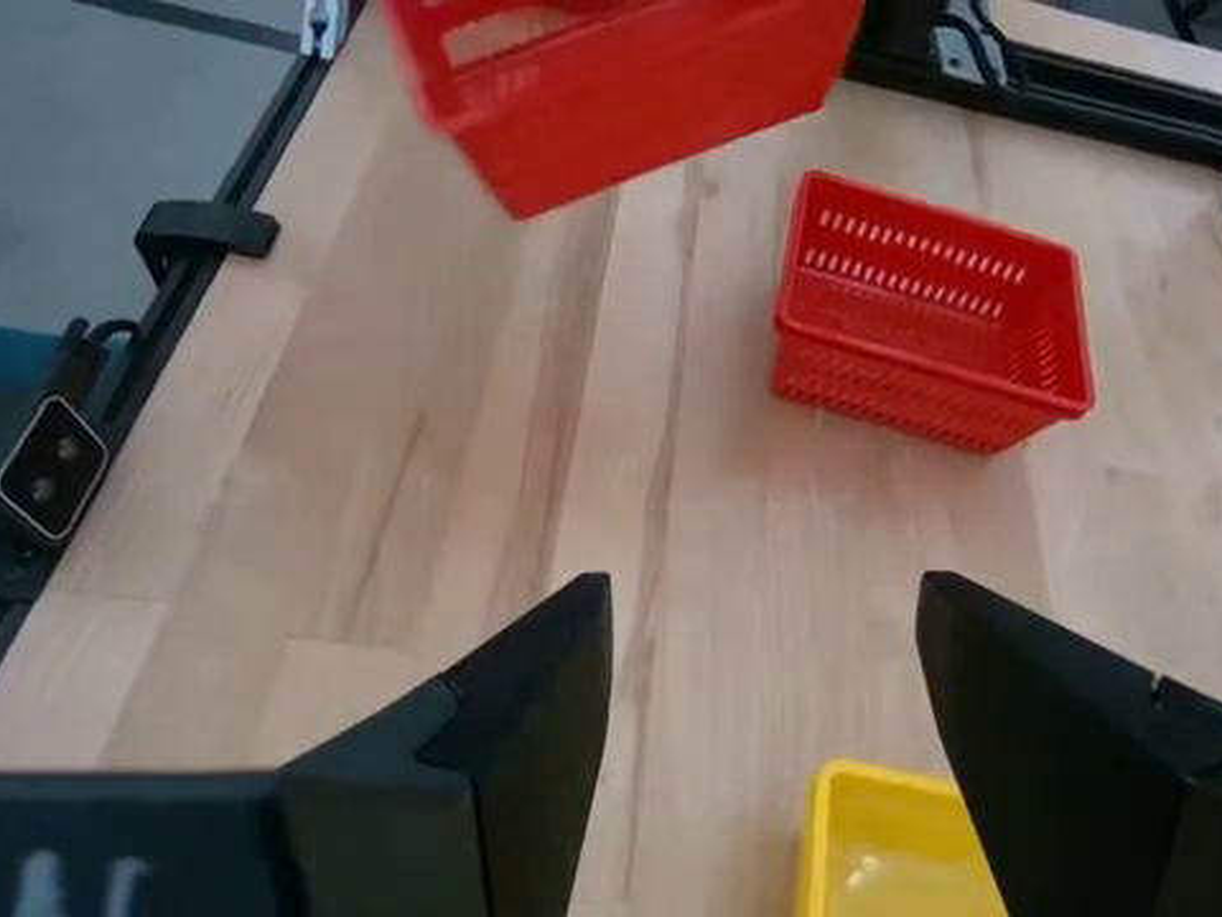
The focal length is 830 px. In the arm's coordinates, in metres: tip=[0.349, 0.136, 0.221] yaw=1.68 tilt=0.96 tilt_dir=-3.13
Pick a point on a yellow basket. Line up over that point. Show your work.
Yellow basket: at (894, 864)
Going straight down, the gripper lands at: (630, 866)
Error right in the picture: about 0.098 m
Error up in the picture: about 0.002 m
Picture right, in the arm's axes = (cos(yaw), sin(yaw)) = (cos(1.68), sin(1.68)) = (-0.109, 0.994)
Picture up, in the arm's axes = (-sin(yaw), cos(yaw)) = (-0.994, -0.109)
Move = error right * picture right + error up * picture up = 0.098 * (-0.109, 0.994) + 0.002 * (-0.994, -0.109) = (-0.013, 0.097) m
Goal = tip + move = (0.349, 0.136) + (-0.013, 0.097) = (0.336, 0.233) m
Length of the move = sqrt((-0.013)^2 + 0.097^2) = 0.098 m
Lined up already (within 0.02 m)? 0.098 >= 0.02, so no
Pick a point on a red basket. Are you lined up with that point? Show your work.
Red basket: at (927, 322)
Going straight down, the gripper lands at: (630, 866)
Error right in the picture: about 0.157 m
Error up in the picture: about 0.282 m
Picture right, in the arm's axes = (cos(yaw), sin(yaw)) = (cos(1.68), sin(1.68)) = (-0.109, 0.994)
Picture up, in the arm's axes = (-sin(yaw), cos(yaw)) = (-0.994, -0.109)
Move = error right * picture right + error up * picture up = 0.157 * (-0.109, 0.994) + 0.282 * (-0.994, -0.109) = (-0.297, 0.125) m
Goal = tip + move = (0.349, 0.136) + (-0.297, 0.125) = (0.052, 0.261) m
Length of the move = sqrt((-0.297)^2 + 0.125^2) = 0.322 m
Lined up (within 0.02 m)? 0.322 >= 0.02, so no
